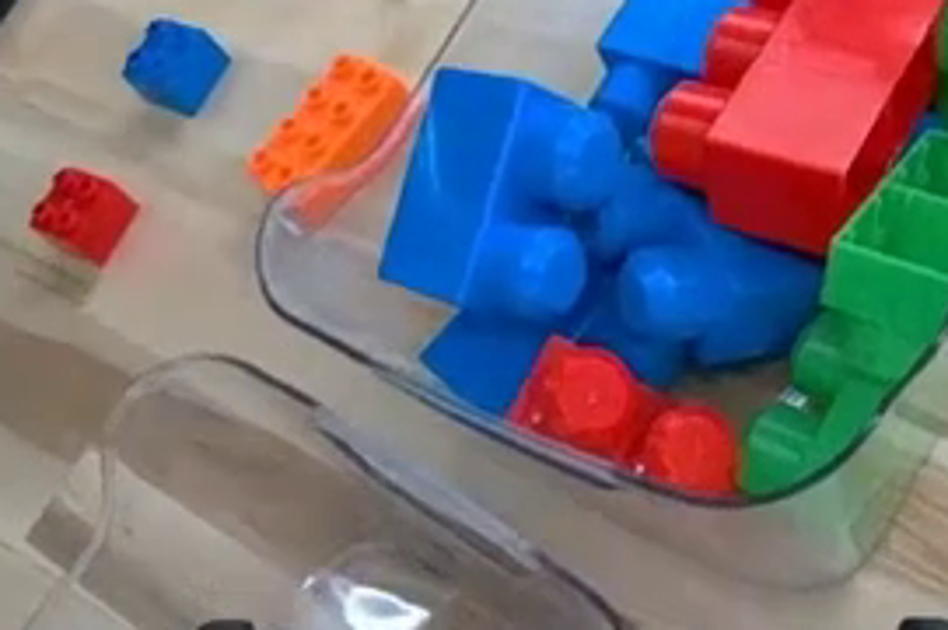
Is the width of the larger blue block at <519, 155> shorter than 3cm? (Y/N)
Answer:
N.
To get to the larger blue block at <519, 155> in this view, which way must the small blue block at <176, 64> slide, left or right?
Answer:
Right.
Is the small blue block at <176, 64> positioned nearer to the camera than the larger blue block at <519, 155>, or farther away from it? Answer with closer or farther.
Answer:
Farther.
